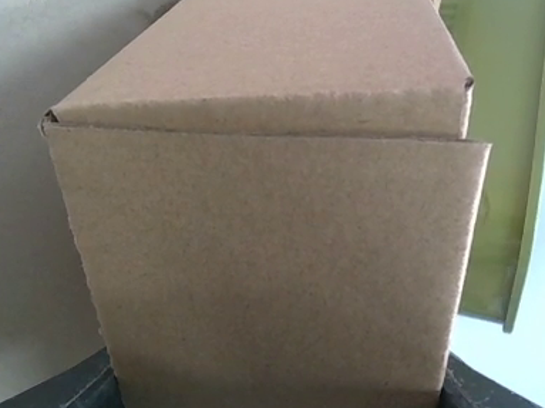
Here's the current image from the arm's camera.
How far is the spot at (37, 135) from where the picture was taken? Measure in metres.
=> 0.184m
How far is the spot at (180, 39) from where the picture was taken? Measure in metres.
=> 0.101m
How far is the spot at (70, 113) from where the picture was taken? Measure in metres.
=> 0.077m
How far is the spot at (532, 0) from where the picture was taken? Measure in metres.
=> 0.573m
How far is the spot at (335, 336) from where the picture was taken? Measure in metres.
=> 0.089m
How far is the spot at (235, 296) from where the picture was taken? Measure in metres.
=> 0.087m
